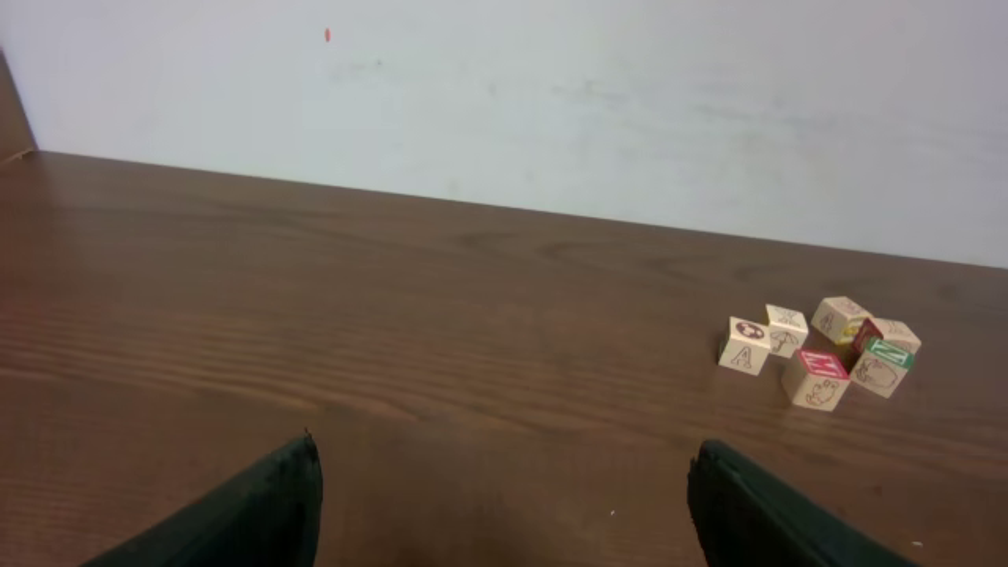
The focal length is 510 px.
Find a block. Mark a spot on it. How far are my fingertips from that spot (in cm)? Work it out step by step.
Where the fingertips would meet: pixel (502, 465), depth ≈ 9.5 cm
Block: pixel (813, 378), depth ≈ 35.6 cm
Forward = object depth - fingertip depth = 35.6 - 9.5 = 26.1 cm
Right of the fingertips ≈ 21.6 cm
Down from the fingertips ≈ 3.3 cm
Total distance = sqrt(forward^2 + right^2 + down^2) = sqrt(26.1^2 + 21.6^2 + 3.3^2) = 34.0 cm
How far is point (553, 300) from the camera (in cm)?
45.3
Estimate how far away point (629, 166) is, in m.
0.59
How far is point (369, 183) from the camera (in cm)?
61.4
